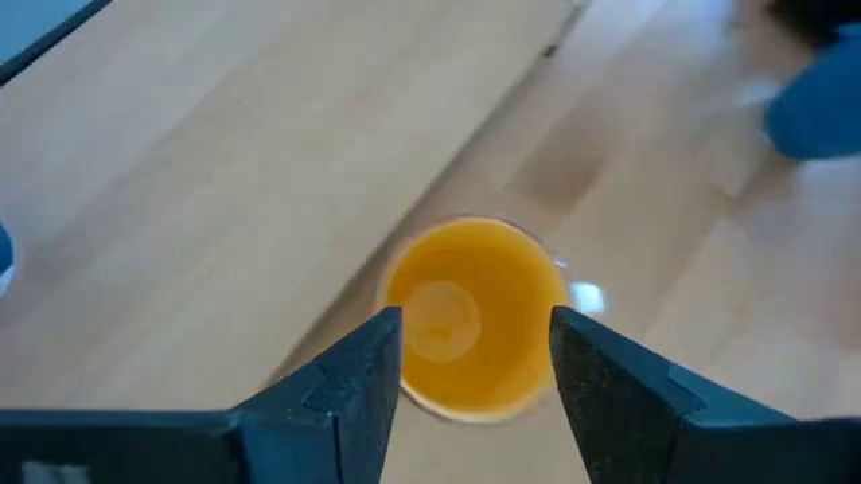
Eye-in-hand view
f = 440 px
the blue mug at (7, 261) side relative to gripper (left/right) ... Left
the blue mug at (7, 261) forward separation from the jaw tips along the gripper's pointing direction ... 0.088 m
